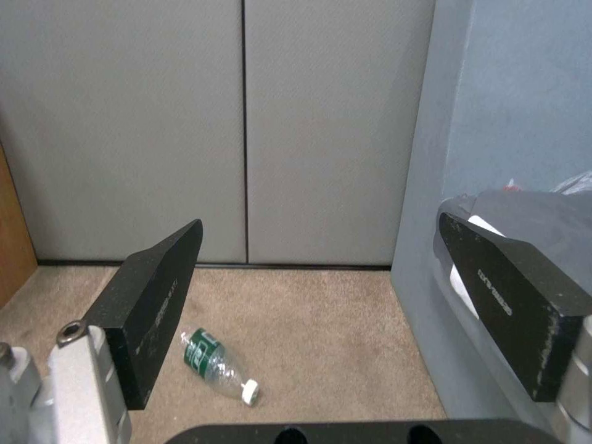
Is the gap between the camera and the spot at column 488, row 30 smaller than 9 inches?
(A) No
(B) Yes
(A) No
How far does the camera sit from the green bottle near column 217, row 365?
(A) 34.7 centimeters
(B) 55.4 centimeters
(B) 55.4 centimeters
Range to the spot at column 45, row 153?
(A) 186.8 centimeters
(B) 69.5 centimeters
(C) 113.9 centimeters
(B) 69.5 centimeters
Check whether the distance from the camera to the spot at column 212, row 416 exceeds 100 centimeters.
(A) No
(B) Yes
(A) No
